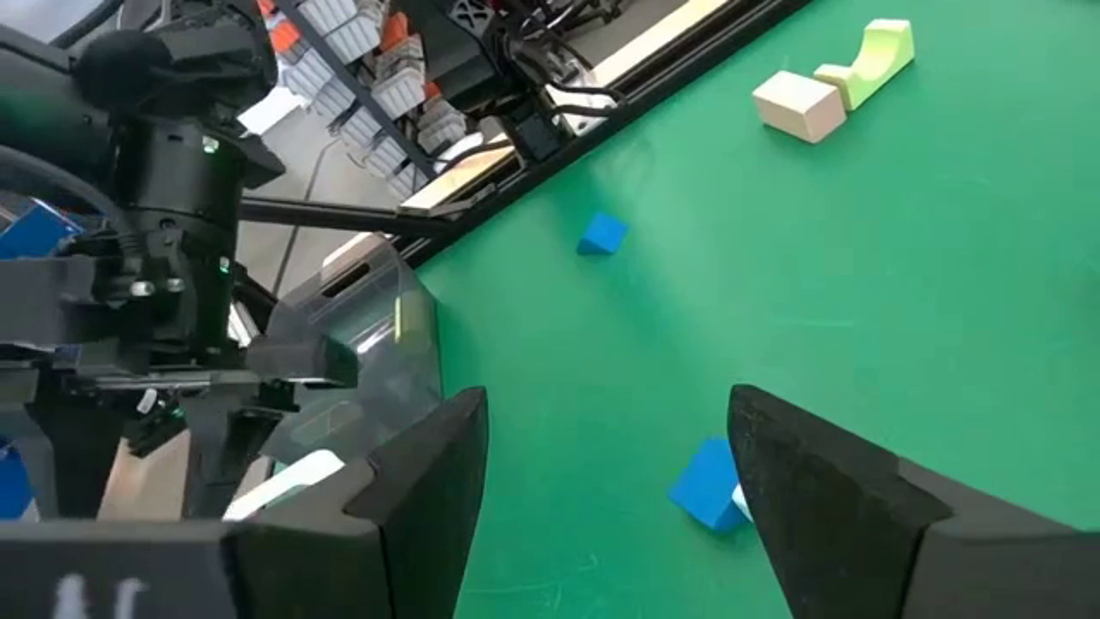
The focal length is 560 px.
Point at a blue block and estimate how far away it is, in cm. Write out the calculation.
Position in the image: (705, 487)
Edge pixels: (696, 454), (713, 528)
Size in pixels = √((713 − 696)² + (528 − 454)²) = 76 px
Actual size ≈ 3.4 cm
Depth = focal length × actual size / size in pixels = 560 × 3.4 / 76 = 25.1 cm
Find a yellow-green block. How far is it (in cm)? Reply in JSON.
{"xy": [887, 50], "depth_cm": 38.4}
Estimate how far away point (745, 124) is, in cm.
45.1
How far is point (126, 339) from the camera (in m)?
0.220
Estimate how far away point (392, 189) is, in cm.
267.8
